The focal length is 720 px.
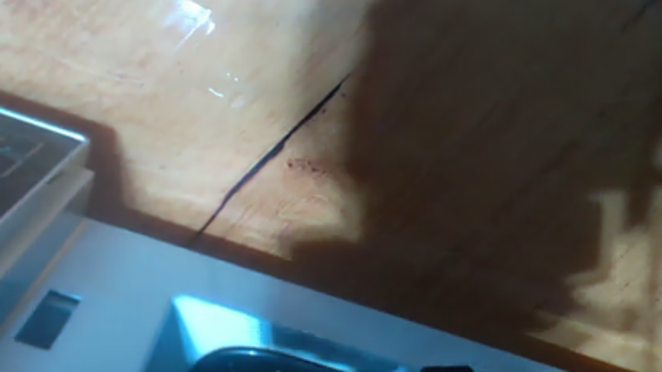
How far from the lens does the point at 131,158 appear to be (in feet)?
0.91

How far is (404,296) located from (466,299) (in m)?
0.03

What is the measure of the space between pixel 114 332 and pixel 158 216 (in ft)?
0.29

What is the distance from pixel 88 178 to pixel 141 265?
35 mm

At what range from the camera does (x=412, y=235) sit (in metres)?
0.29

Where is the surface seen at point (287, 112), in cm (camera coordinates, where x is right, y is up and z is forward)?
(-1.6, 2.8, 27.2)

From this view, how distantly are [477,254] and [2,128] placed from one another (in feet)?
0.60

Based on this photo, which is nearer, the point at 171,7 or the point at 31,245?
the point at 31,245

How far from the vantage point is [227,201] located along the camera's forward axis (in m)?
0.28

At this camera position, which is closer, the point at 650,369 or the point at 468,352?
the point at 468,352

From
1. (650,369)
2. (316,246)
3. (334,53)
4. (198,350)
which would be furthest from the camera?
(650,369)

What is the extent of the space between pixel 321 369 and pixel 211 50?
0.12m

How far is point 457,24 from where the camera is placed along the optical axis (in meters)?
0.26

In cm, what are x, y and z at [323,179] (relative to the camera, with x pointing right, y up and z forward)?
(-0.3, 0.2, 28.2)

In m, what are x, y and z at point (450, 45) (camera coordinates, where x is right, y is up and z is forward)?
(0.043, 0.051, 0.264)

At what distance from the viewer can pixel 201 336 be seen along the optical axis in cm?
24.1

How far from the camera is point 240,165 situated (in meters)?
0.28

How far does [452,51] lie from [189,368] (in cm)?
14.6

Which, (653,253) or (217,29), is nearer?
(217,29)

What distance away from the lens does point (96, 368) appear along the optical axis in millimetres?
189

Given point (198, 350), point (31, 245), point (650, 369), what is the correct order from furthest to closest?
point (650, 369) > point (198, 350) > point (31, 245)

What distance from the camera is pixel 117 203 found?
0.28 metres

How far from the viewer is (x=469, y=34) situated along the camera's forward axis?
0.26m
